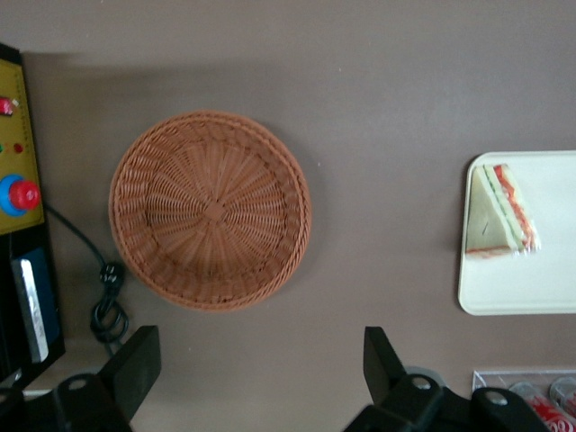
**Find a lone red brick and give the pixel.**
No lone red brick in this image

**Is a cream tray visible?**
Yep

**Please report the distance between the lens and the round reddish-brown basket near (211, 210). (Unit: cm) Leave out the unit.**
54.2

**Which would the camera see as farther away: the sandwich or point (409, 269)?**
point (409, 269)

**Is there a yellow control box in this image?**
Yep

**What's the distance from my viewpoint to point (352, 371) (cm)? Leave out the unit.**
60.7

